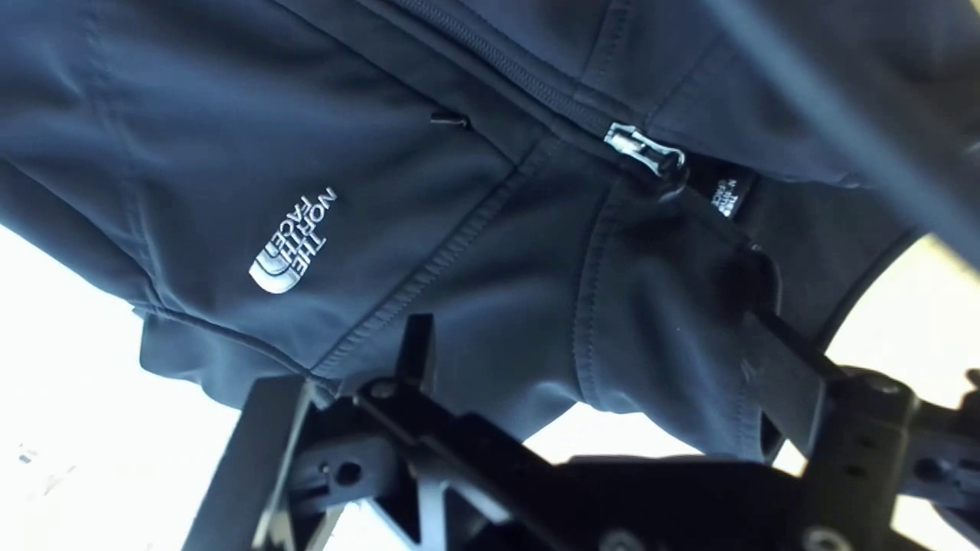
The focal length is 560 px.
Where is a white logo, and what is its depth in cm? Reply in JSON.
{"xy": [280, 265], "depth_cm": 27.5}
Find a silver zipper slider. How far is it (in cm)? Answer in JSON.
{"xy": [624, 136], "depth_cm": 21.5}
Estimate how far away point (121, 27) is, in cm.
24.4
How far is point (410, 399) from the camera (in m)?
0.11
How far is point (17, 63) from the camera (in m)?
0.26
